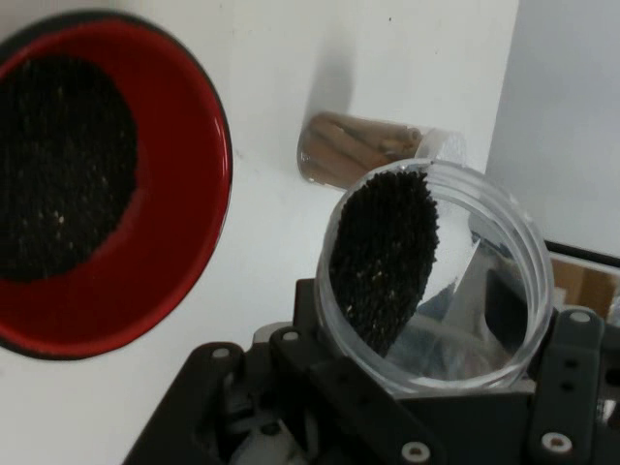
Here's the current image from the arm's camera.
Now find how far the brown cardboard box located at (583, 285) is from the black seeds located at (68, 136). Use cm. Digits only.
125.6
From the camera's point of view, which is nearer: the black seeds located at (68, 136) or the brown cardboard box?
black seeds
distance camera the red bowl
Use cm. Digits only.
32.8
